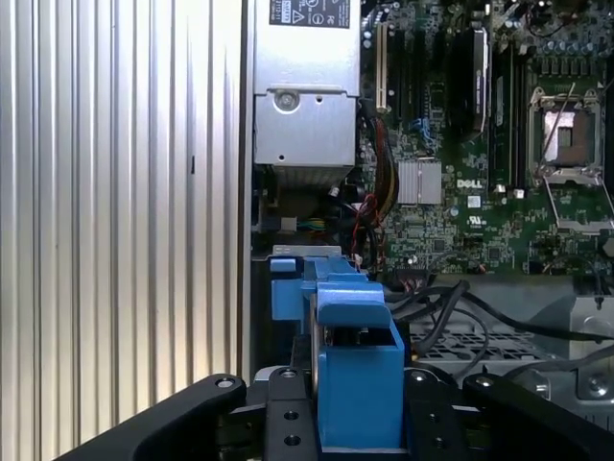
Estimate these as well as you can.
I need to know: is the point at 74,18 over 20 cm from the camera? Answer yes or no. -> Yes.
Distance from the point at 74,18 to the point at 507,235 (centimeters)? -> About 50 cm.
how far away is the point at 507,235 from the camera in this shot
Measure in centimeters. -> About 39 cm.
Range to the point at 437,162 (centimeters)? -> About 38 cm.
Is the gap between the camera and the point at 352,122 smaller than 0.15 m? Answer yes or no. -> No.
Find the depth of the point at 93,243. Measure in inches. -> About 15 in.
